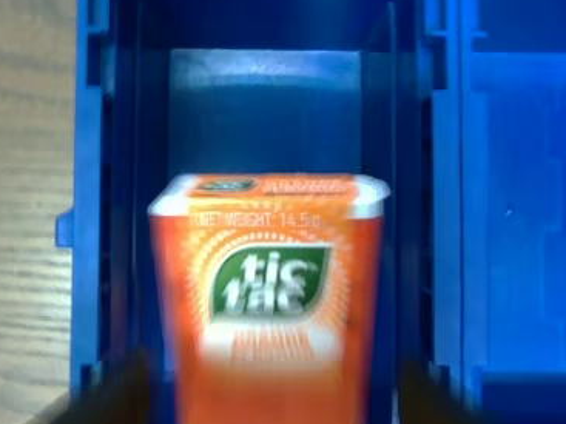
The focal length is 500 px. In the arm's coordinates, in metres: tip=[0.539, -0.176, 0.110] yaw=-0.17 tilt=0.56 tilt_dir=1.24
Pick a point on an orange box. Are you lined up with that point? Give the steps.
Orange box: at (266, 304)
Going straight down, the gripper lands at: (263, 380)
Offset right in the picture ≈ 0.001 m
Offset up in the picture ≈ 0.014 m
Picture right, in the arm's axes = (cos(yaw), sin(yaw)) = (cos(-0.17), sin(-0.17)) = (0.986, -0.169)
Picture up, in the arm's axes = (-sin(yaw), cos(yaw)) = (0.169, 0.986)
Move = offset right × picture right + offset up × picture up = 0.001 × (0.986, -0.169) + 0.014 × (0.169, 0.986) = (0.003, 0.014) m
Goal = tip + move = (0.539, -0.176) + (0.003, 0.014) = (0.542, -0.162) m
Distance to move = √(0.003² + 0.014²) = 0.014 m
Lined up (within 0.02 m)? 0.014 < 0.02, so yes
